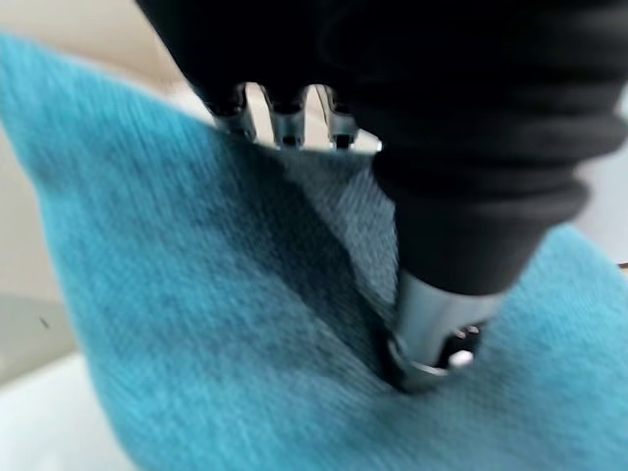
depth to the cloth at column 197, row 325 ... 8.9 centimeters
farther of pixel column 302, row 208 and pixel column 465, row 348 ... Pixel column 302, row 208
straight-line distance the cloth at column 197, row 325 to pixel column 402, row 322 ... 6.0 centimeters
